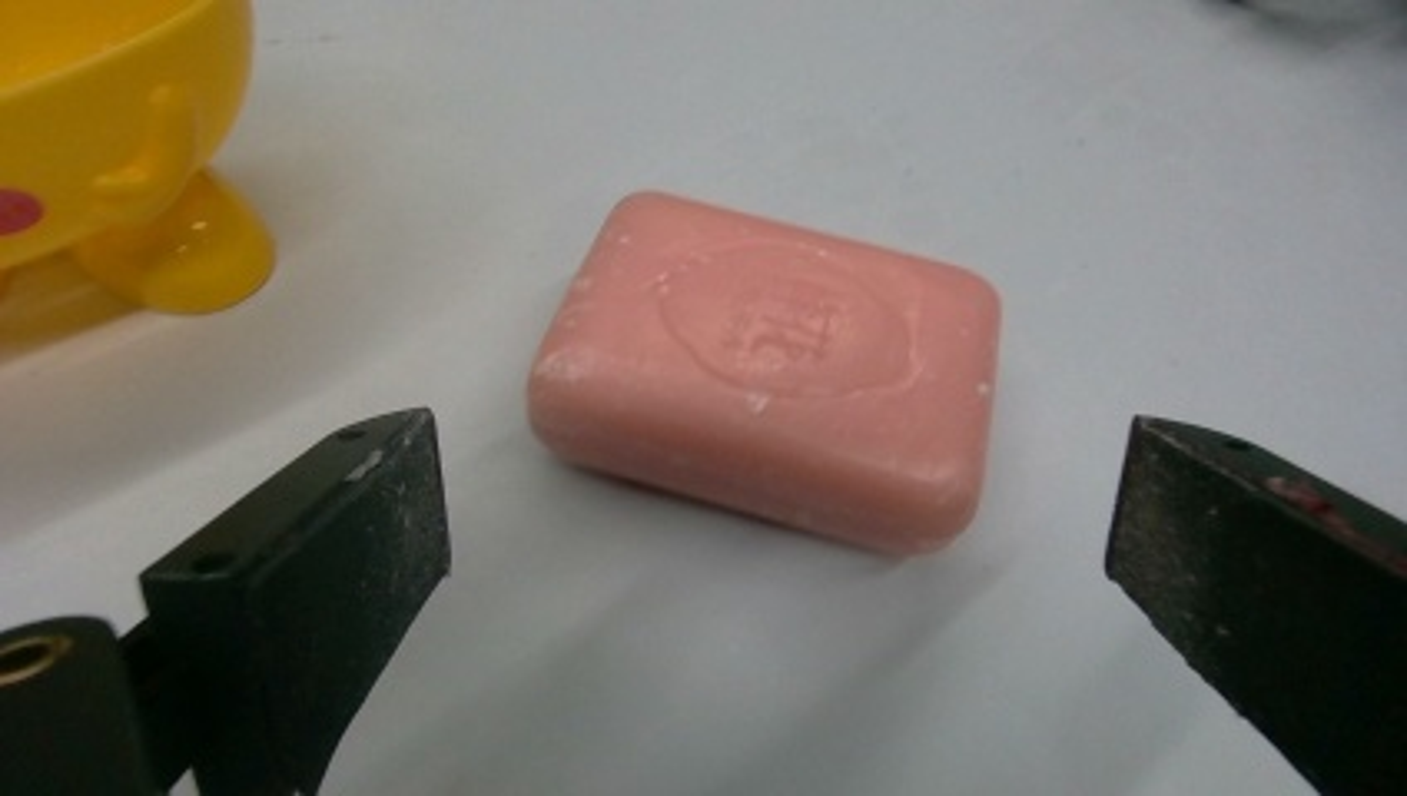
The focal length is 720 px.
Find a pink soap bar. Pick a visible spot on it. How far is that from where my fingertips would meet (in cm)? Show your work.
Where the fingertips would meet: pixel (765, 446), depth ≈ 11.4 cm
Pink soap bar: pixel (764, 369), depth ≈ 11.7 cm
Forward = object depth − fingertip depth = 11.7 − 11.4 = 0.3 cm
Right of the fingertips ≈ 0.0 cm
Down from the fingertips ≈ -1.2 cm
Straight-line distance = √(forward² + right² + down²) = √(0.3² + 0.0² + (-1.2)²) = 1.2 cm
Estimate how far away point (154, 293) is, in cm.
14.6
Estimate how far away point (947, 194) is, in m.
0.185
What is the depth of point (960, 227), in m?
0.179
